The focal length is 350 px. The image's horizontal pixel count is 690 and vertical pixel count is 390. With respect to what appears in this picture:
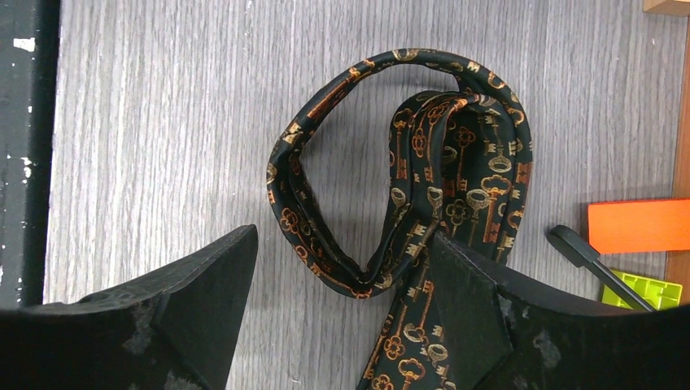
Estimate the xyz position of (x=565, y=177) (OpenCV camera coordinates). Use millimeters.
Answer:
(113, -10, 180)

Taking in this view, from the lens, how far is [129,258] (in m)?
0.163

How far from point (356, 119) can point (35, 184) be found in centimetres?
15.1

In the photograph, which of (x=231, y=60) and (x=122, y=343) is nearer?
(x=122, y=343)

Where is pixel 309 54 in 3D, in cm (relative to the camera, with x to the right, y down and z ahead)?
(-1.8, -6.8, 16.9)

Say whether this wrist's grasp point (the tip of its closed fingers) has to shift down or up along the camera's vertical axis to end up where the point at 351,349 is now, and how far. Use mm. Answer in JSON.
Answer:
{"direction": "down", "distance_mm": 59}

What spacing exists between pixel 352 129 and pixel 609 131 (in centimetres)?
13.5

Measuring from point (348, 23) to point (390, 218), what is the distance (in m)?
0.097

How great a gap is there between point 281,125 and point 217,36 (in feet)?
0.168

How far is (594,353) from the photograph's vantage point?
0.173 ft

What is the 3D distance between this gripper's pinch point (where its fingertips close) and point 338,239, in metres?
0.022

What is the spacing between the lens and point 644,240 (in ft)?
0.546

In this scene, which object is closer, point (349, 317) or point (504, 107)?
point (504, 107)

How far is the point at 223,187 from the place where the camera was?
0.166m

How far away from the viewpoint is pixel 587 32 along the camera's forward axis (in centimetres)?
18.0

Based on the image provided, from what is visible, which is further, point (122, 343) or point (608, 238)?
point (608, 238)

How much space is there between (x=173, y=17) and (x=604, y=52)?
21.6 centimetres

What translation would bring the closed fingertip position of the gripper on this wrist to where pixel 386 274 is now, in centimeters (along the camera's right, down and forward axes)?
(2.0, 1.7, 0.1)

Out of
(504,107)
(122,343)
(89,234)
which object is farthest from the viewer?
(89,234)

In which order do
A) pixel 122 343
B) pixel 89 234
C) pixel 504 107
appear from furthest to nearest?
pixel 89 234, pixel 504 107, pixel 122 343

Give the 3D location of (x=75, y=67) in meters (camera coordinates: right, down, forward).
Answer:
(-0.125, -0.059, 0.160)

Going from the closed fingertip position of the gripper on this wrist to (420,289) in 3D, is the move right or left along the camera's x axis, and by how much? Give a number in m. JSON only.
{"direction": "right", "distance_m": 0.037}

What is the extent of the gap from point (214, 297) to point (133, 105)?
0.112 meters

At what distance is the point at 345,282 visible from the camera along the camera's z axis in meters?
0.147

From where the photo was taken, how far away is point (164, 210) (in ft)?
0.538

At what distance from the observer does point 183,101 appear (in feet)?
0.538

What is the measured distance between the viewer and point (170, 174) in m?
0.164
